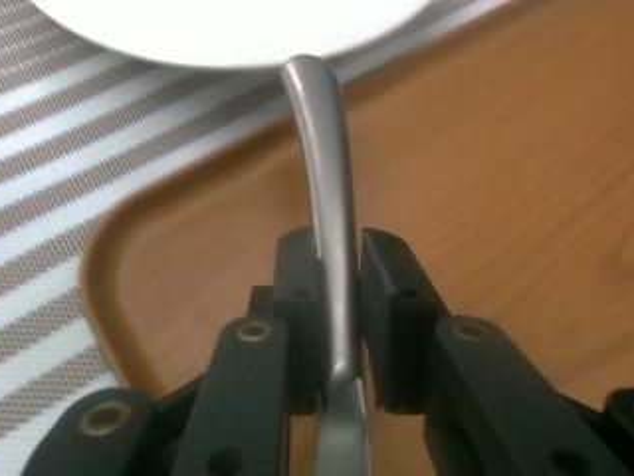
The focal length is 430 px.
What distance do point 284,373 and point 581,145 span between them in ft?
0.626

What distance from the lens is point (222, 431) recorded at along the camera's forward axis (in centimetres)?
5.1

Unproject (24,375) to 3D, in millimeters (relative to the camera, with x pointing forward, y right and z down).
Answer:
(139, -98, 46)

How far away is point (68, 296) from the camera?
0.151 metres

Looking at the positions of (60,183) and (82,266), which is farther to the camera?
(60,183)

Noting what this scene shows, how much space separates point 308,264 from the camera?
8.7 centimetres

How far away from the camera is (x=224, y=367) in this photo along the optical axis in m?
0.061

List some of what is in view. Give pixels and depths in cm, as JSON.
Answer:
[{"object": "metal utensil handle", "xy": [329, 187], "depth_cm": 9.7}]

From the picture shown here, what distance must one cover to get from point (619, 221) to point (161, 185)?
0.603 feet

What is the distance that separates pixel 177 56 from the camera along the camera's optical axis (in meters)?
0.158

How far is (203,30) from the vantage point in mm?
196

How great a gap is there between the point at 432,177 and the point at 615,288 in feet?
0.264

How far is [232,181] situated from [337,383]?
0.351ft

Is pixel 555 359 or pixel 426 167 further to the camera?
pixel 426 167

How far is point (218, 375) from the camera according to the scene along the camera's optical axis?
6.0 centimetres

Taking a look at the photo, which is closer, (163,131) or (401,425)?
(401,425)

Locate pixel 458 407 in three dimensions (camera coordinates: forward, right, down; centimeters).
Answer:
(6.1, 2.0, 2.4)

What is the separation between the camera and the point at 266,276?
157mm
